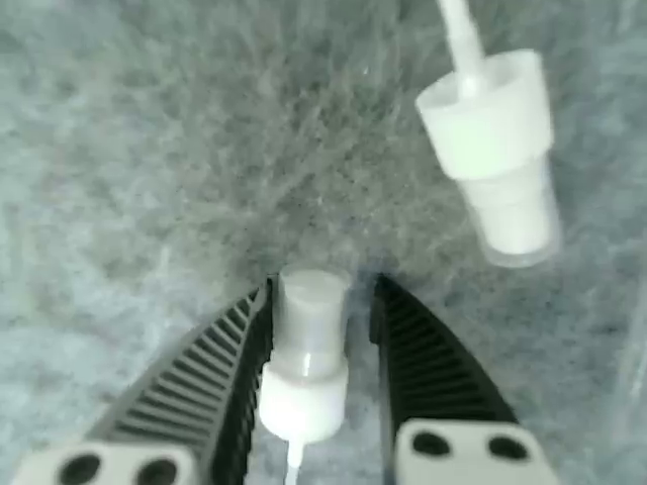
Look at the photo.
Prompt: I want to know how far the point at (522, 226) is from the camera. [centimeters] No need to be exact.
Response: 10

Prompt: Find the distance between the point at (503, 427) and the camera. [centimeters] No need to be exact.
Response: 8

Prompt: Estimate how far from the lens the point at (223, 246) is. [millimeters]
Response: 115

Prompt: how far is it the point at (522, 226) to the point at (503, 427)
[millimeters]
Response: 41

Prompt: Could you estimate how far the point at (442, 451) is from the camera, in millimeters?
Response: 75

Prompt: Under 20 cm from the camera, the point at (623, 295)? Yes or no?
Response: Yes

